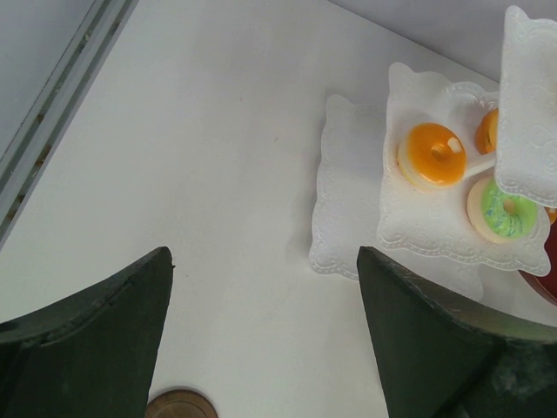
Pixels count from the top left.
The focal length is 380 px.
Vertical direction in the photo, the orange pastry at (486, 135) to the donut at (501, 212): down.
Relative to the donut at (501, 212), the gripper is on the left.
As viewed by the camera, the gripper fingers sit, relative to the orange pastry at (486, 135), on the left.
